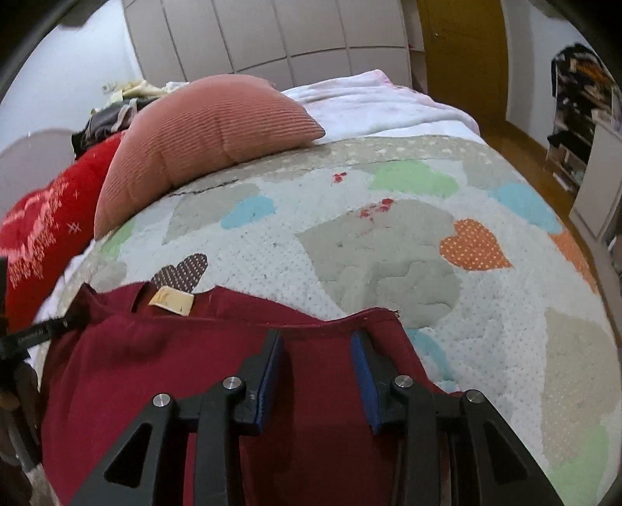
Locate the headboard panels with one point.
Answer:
(271, 34)

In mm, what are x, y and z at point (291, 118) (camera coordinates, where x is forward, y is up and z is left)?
(283, 222, 29)

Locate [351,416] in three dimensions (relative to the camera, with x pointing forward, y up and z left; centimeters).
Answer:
(9.6, -6.4, -1.8)

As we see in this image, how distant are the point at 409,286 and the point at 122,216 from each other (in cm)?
41.6

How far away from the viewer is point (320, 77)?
1276 mm

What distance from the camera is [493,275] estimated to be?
5.28 inches

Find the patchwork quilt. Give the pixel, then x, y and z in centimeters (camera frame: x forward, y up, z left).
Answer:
(388, 249), at (16.5, 2.0, -5.4)

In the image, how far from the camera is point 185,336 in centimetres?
14.1

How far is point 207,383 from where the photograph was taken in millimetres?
118

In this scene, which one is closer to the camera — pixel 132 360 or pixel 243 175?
pixel 132 360

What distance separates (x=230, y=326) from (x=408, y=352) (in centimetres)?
10.2

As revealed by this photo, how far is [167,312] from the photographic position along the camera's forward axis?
0.546ft

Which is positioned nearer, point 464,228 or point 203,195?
point 464,228

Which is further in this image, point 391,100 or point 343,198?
point 391,100

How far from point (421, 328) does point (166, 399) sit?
0.130 m

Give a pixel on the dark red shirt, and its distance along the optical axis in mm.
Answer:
[163,370], 128 mm

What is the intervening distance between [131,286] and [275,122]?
276 mm

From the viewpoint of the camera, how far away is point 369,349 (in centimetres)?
9.8

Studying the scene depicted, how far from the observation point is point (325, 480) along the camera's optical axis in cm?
7.7

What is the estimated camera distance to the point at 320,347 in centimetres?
11.9
